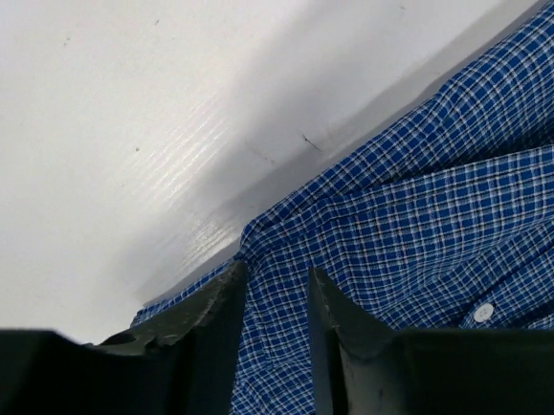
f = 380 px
**Question:** In the camera view, which side of the white button at (484, 311), right or left, faces away from the gripper?
**Answer:** right

**Question:** Suppose you stand behind the camera facing the same way. Which shoulder, right or left, is the cloth at (463, 209) farther from?
**Answer:** left

